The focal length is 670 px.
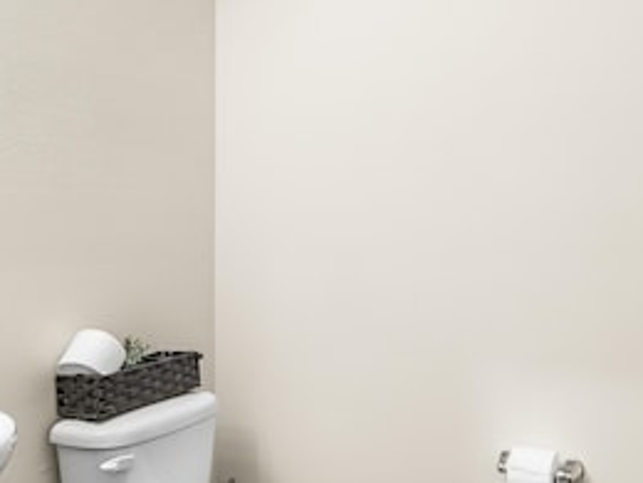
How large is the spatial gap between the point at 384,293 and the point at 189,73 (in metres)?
0.86

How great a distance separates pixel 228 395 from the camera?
208cm

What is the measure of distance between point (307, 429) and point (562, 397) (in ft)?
2.41

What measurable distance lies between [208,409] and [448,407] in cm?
61

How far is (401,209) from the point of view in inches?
69.8

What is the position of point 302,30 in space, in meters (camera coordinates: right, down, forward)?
(-0.05, -0.60, 1.92)

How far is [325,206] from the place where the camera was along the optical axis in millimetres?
1895

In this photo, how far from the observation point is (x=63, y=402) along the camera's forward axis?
1.63m

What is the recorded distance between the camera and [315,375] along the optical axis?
1.93 m

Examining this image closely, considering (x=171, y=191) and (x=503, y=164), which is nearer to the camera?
(x=503, y=164)

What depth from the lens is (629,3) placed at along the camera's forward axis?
145cm

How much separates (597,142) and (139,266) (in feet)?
3.96

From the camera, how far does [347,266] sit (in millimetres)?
1861

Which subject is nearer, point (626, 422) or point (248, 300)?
point (626, 422)

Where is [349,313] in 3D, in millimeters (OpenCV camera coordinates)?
(86, 197, 1862)

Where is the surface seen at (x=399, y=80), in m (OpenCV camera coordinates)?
(0.21, -0.43, 1.77)

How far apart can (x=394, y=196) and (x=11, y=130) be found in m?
0.92

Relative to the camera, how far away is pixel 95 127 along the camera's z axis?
1.73 meters

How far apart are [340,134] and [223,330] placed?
2.31 feet

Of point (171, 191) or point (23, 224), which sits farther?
point (171, 191)

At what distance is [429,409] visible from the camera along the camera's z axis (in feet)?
5.73
